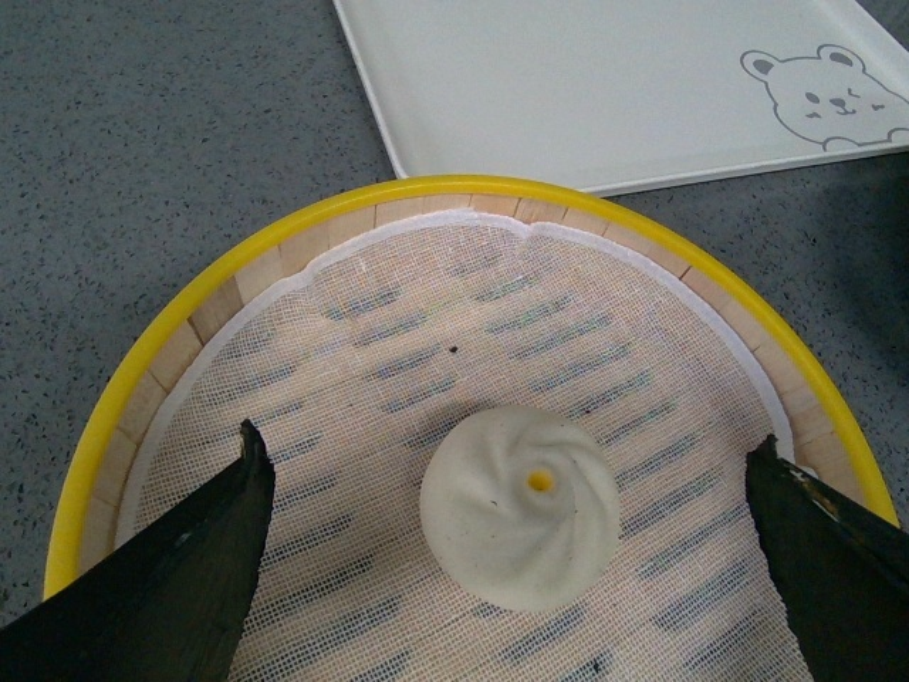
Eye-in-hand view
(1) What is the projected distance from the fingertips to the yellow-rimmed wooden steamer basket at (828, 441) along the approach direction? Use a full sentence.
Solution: Only counting the approach direction, the yellow-rimmed wooden steamer basket is forward of the fingertip plane by 60 millimeters.
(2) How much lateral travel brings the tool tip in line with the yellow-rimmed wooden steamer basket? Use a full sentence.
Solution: To line the gripper up with the yellow-rimmed wooden steamer basket, it needs to move 109 millimeters right.
